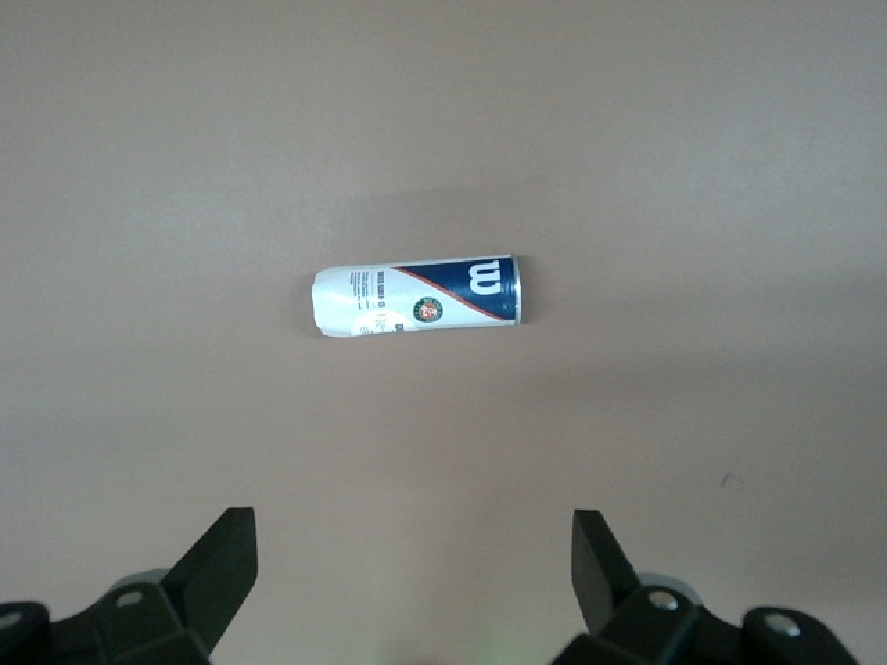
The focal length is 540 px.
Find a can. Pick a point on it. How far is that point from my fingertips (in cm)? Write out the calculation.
Where the fingertips would meet: pixel (414, 541), depth ≈ 16.4 cm
Can: pixel (410, 297), depth ≈ 54.2 cm
Ahead = object depth - fingertip depth = 54.2 - 16.4 = 37.8 cm
Right of the fingertips ≈ -2.7 cm
Down from the fingertips ≈ -10.4 cm
Straight-line distance = sqrt(ahead^2 + right^2 + down^2) = sqrt(37.8^2 + (-2.7)^2 + (-10.4)^2) = 39.3 cm
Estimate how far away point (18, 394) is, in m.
0.63
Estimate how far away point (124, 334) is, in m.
0.62
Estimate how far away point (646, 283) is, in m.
0.61
